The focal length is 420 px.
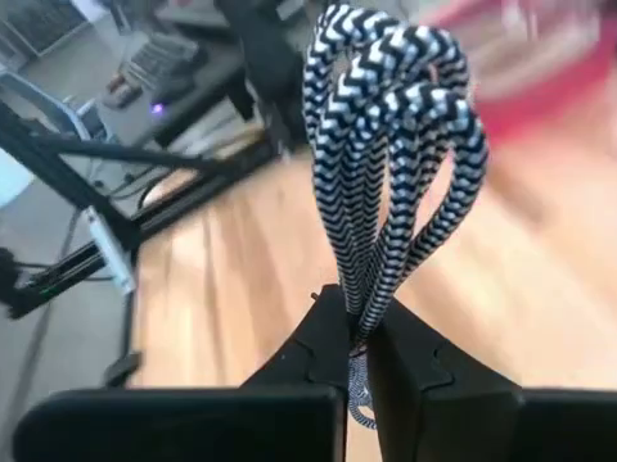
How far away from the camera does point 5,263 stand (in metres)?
0.734

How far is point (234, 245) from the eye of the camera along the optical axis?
2.040ft

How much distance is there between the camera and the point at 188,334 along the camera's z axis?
547 millimetres

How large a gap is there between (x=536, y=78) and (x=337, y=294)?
0.459m

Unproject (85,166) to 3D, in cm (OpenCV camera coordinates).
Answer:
(-35.6, -10.4, 67.4)

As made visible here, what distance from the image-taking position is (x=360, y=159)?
0.222 ft

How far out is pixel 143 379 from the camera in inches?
20.95

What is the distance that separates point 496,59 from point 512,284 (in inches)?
11.46

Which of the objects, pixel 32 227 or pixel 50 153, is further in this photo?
pixel 32 227

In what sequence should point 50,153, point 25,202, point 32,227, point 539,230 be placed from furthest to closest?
point 25,202, point 32,227, point 50,153, point 539,230

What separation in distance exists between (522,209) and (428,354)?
41.7cm

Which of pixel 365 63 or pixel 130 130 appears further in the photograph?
pixel 130 130

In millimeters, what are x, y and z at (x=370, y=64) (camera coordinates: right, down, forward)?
(9, -24, 60)

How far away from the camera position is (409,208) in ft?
0.224

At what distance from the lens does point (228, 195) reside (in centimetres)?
72.2

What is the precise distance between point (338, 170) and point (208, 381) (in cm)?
46.6

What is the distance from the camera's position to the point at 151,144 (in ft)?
3.044

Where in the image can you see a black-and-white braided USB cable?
(387,153)
